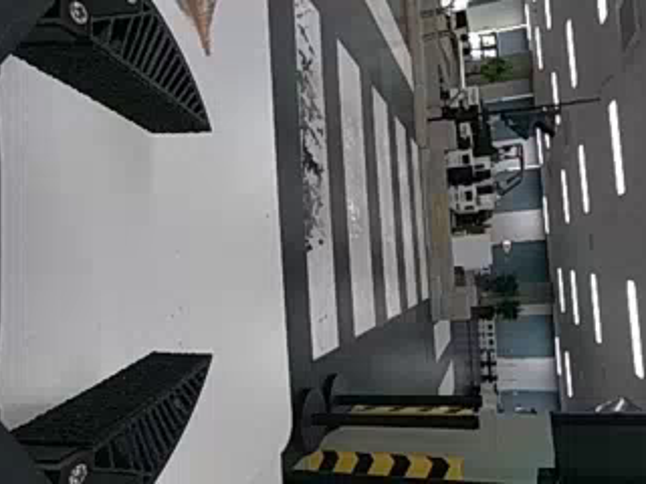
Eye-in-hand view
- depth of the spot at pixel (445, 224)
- 747.0 cm
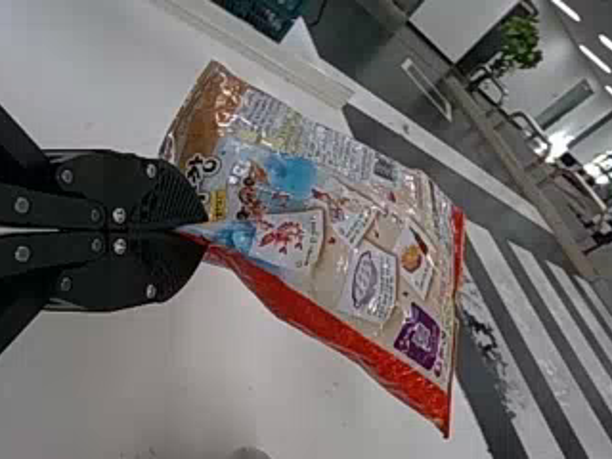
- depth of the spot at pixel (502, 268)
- 333.0 cm
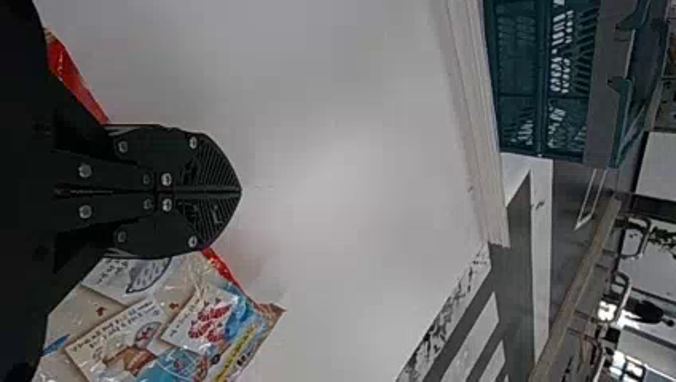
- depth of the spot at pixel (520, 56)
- 43.2 cm
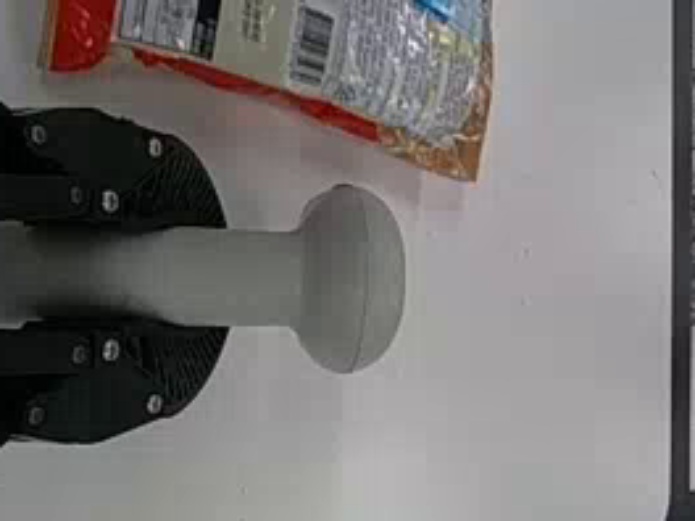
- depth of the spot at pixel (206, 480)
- 25.9 cm
